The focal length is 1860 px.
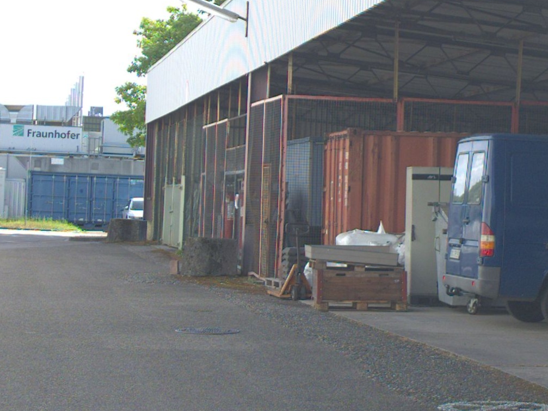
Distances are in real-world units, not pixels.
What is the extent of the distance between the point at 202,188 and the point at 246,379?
35838mm

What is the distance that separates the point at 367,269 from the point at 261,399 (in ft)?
37.1

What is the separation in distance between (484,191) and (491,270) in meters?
1.13

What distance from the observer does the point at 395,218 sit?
29.1 m

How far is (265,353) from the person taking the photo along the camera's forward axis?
1823 cm

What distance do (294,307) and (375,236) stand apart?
288 centimetres

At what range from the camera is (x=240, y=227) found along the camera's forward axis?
41.6m

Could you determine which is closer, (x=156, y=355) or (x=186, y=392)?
(x=186, y=392)

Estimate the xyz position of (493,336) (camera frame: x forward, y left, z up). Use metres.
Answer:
(20.82, -2.44, -1.45)

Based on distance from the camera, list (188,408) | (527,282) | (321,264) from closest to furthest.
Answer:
(188,408) < (527,282) < (321,264)

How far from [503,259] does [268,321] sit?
9.99ft

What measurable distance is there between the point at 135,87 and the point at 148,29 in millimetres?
2319

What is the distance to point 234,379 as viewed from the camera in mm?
15613

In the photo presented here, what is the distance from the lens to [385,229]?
29.1 m

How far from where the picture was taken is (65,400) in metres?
13.7

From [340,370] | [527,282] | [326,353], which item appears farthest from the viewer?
[527,282]

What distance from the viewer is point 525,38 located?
3903 cm

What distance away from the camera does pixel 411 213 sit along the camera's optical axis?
95.7 feet

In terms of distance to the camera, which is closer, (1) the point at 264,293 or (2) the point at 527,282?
(2) the point at 527,282

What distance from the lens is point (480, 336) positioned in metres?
20.8

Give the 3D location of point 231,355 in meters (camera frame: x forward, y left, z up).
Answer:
(17.87, 0.41, -1.43)

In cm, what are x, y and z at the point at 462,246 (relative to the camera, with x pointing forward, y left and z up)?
(2356, -238, -51)

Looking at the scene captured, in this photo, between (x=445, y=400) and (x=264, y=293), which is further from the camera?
(x=264, y=293)
